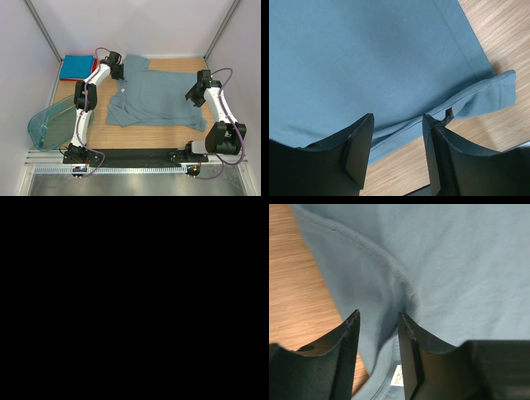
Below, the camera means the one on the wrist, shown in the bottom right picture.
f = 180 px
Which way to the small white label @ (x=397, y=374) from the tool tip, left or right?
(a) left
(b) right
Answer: b
